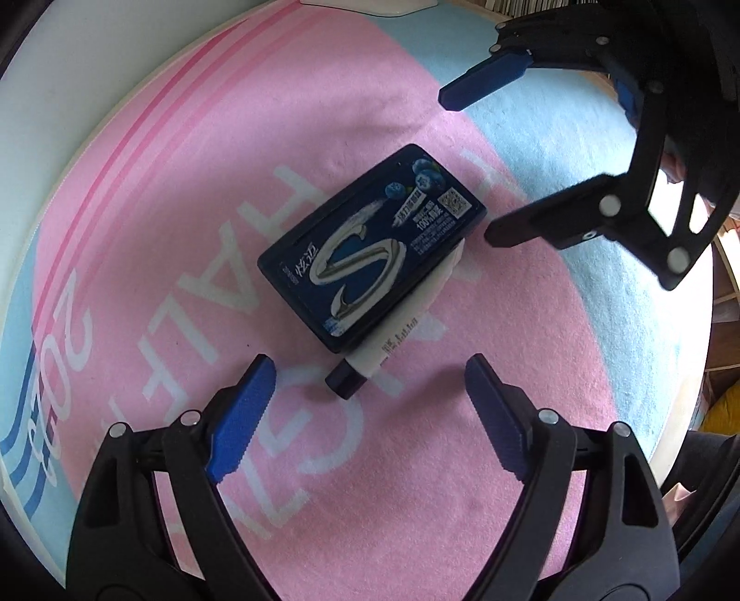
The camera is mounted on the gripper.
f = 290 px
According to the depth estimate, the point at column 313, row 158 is 11.5 cm from the camera.
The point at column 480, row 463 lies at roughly 8.8 cm from the camera.
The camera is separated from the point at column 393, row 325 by 9.1 cm.
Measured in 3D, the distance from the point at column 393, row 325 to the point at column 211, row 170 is 11.1 cm.
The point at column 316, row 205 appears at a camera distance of 10.9 cm.
